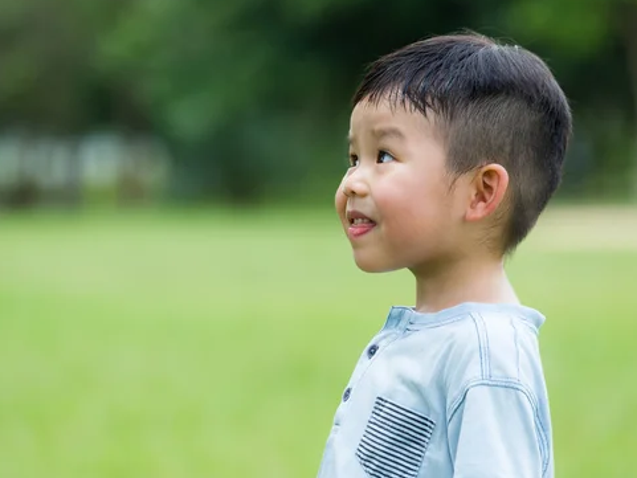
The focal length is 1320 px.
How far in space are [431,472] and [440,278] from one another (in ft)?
1.06

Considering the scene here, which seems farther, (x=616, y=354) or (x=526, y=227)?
(x=616, y=354)

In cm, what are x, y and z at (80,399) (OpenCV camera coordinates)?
(-114, 77, 628)

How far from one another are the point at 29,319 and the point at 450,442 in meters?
7.78

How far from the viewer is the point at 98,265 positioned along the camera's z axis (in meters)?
14.1

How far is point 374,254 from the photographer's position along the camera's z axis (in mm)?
2079

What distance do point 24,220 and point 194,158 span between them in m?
7.97

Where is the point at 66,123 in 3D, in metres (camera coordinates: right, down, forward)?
(-7.89, -3.61, 41.16)

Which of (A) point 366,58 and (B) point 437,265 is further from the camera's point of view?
(A) point 366,58

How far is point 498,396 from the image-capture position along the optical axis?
186 centimetres

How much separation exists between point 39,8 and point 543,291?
30.2 metres

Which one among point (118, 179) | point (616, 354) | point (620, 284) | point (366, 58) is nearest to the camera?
point (616, 354)

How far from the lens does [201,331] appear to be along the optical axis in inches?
341

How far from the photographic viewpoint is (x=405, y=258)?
81.7 inches

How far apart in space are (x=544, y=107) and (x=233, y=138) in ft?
95.9

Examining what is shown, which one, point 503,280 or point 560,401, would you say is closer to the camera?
point 503,280

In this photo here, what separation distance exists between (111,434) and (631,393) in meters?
2.42

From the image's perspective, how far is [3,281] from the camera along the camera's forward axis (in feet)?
40.2

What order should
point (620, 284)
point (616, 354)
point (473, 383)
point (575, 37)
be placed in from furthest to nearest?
point (575, 37), point (620, 284), point (616, 354), point (473, 383)

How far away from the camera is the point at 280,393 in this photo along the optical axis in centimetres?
632

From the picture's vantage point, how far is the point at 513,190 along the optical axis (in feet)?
6.82

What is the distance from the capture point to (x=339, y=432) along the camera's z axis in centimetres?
205

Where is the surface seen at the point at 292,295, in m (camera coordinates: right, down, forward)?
(-0.21, 0.46, 10.58)
